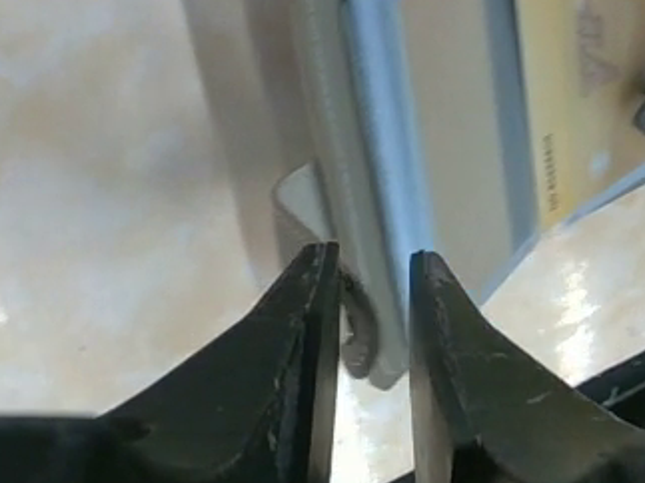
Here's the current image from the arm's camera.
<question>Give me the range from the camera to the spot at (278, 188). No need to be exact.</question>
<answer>0.21 metres</answer>
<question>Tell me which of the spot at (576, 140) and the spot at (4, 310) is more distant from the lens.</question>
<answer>the spot at (576, 140)</answer>
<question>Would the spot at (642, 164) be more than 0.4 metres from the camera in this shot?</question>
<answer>no</answer>
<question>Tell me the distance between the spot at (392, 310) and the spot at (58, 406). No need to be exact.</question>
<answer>0.08 metres</answer>
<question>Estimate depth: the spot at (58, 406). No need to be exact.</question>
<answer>0.21 metres</answer>
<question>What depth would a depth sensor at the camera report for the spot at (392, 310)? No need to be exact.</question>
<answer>0.21 metres</answer>
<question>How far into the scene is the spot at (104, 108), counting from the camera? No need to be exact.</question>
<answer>0.19 metres</answer>
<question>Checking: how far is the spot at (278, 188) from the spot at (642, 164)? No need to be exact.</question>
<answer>0.12 metres</answer>
